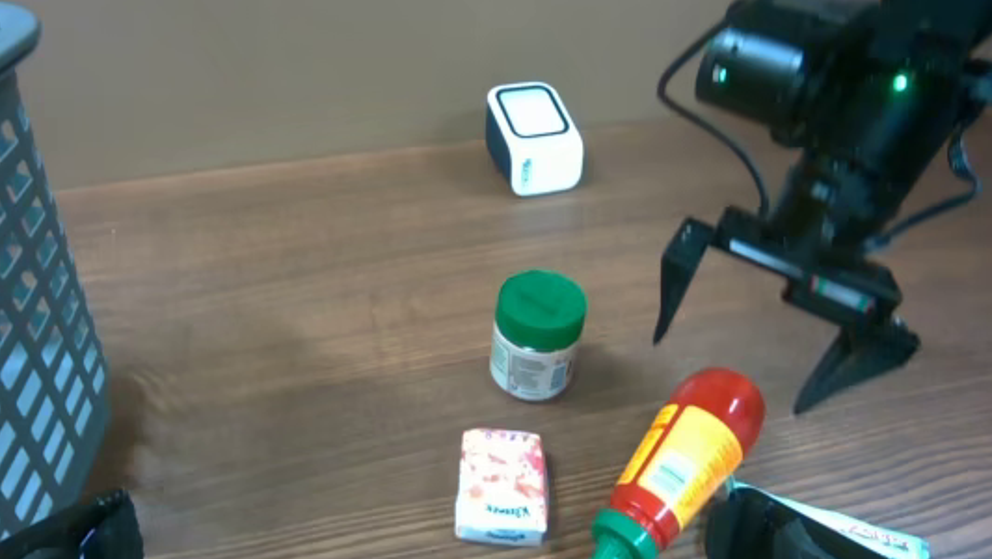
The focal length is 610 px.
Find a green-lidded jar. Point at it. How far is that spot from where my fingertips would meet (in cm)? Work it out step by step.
Where the fingertips would meet: at (428, 519), depth ≈ 9.5 cm
Green-lidded jar: at (540, 310), depth ≈ 43.9 cm
Forward = object depth - fingertip depth = 43.9 - 9.5 = 34.4 cm
Right of the fingertips ≈ 7.8 cm
Down from the fingertips ≈ -3.0 cm
Distance = sqrt(forward^2 + right^2 + down^2) = sqrt(34.4^2 + 7.8^2 + (-3.0)^2) = 35.4 cm
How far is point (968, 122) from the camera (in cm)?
30.2
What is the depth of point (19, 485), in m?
0.321
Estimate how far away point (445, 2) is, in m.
0.694
